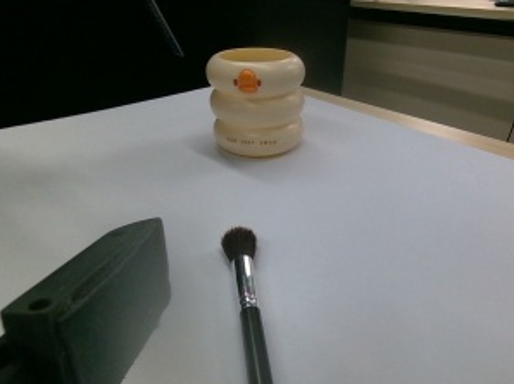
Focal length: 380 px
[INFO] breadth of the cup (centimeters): 10
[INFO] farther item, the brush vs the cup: cup
